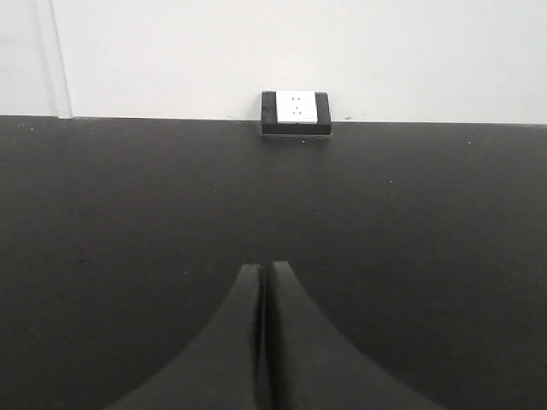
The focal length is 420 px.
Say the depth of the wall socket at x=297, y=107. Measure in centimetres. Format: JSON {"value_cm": 88.8}
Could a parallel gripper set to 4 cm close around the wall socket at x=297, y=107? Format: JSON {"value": false}
